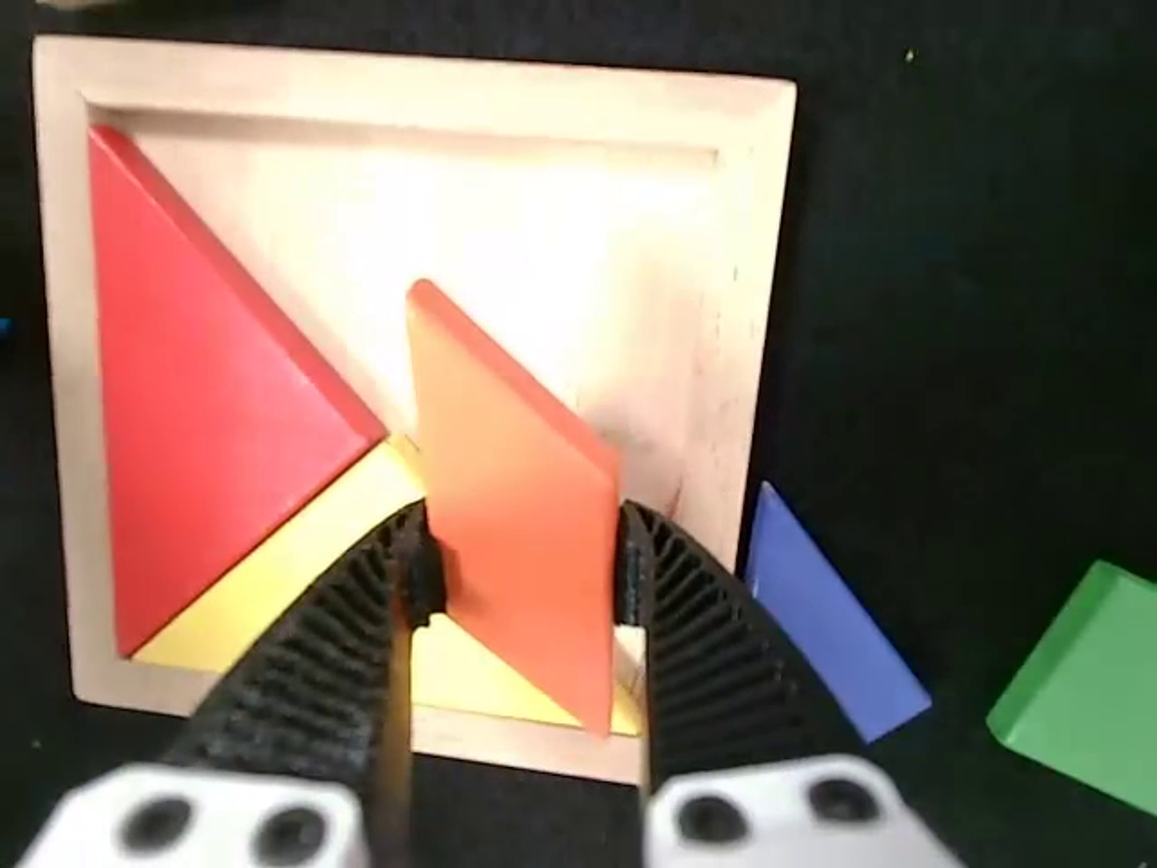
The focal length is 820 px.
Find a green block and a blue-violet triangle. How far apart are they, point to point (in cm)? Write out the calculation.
Green block: pixel (1085, 698), depth ≈ 13.9 cm
Blue-violet triangle: pixel (823, 613), depth ≈ 14.5 cm
Difference across the image ≈ 4.5 cm
Depth difference = 14.5 − 13.9 = 0.6 cm
Distance = √(difference across the image² + depth difference²) = √(4.5² + 0.6²) = 4.5 cm
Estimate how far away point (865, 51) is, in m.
0.13
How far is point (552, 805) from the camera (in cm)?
16.4
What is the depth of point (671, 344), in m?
0.14
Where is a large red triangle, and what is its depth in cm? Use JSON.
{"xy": [199, 416], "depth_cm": 14.7}
